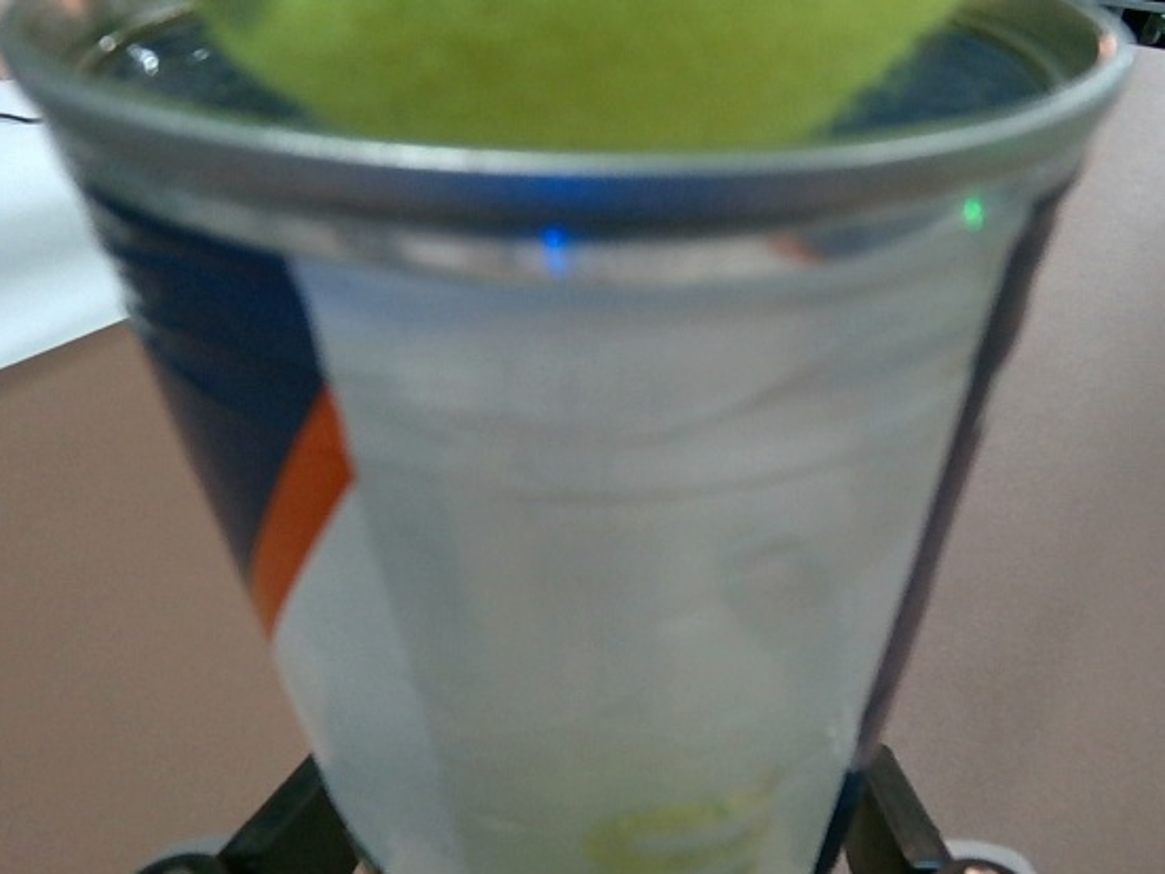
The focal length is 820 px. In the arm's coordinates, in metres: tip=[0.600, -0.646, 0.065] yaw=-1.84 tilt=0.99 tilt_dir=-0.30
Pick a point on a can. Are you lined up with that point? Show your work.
Can: at (608, 602)
Spot straight below the gripper: (605, 791)
Offset right in the picture ≈ 0.003 m
Offset up in the picture ≈ -0.018 m, ignoring height (the point only appears above the landing spot because of the viewpoint)
Picture right, in the arm's axes = (cos(yaw), sin(yaw)) = (cos(-1.84), sin(-1.84)) = (-0.266, -0.964)
Picture up, in the arm's axes = (-sin(yaw), cos(yaw)) = (0.964, -0.266)
Move = offset right × picture right + offset up × picture up = 0.003 × (-0.266, -0.964) + (-0.018) × (0.964, -0.266) = (-0.018, 0.002) m
New position = tip + move = (0.600, -0.646) + (-0.018, 0.002) = (0.582, -0.644) m
Distance to move = √((-0.018)² + 0.002²) = 0.018 m
Lined up (within 0.02 m)? 0.018 < 0.02, so yes
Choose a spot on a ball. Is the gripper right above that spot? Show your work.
Ball: at (589, 41)
Spot straight below the gripper: (605, 791)
Offset right in the picture ≈ -0.006 m
Offset up in the picture ≈ 0.129 m
Picture right, in the arm's axes = (cos(yaw), sin(yaw)) = (cos(-1.84), sin(-1.84)) = (-0.266, -0.964)
Picture up, in the arm's axes = (-sin(yaw), cos(yaw)) = (0.964, -0.266)
Move = offset right × picture right + offset up × picture up = -0.006 × (-0.266, -0.964) + 0.129 × (0.964, -0.266) = (0.126, -0.029) m
New position = tip + move = (0.600, -0.646) + (0.126, -0.029) = (0.726, -0.675) m
Distance to move = √(0.126² + (-0.029)²) = 0.129 m
Lined up (within 0.02 m)? 0.129 ≥ 0.02, so no
